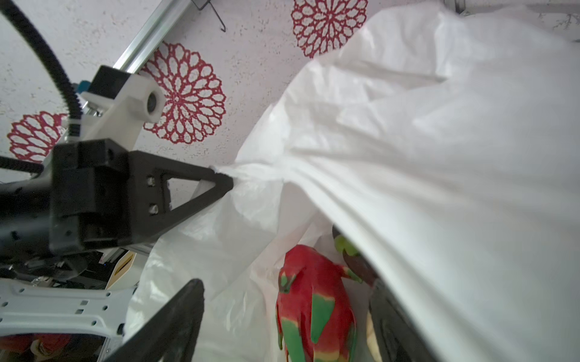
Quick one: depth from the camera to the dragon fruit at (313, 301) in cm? Roughly 21.4 cm.
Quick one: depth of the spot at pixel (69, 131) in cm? Roughly 16.6 cm.
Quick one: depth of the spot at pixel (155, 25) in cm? Roughly 35.6 cm.
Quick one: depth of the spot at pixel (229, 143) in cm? Roughly 53.8 cm.
